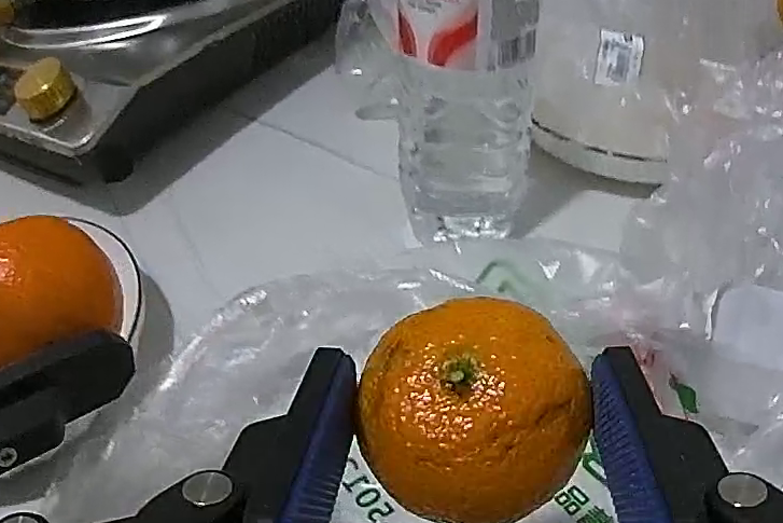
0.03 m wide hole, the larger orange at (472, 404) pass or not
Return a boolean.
false
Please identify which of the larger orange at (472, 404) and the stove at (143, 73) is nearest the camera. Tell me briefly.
The larger orange, by the look of it.
